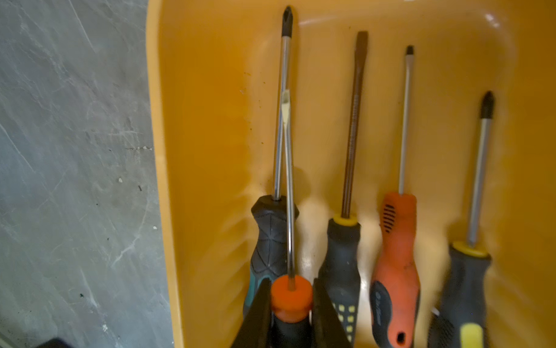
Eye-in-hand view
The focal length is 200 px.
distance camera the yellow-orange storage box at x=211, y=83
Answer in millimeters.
102

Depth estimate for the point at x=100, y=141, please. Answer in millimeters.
179

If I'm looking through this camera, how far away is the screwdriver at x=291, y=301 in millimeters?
79

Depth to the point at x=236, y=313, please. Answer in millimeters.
138

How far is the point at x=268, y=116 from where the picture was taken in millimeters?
133

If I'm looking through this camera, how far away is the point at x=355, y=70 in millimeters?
112

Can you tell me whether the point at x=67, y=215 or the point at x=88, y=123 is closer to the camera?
point at x=88, y=123

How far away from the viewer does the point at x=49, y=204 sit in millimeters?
213

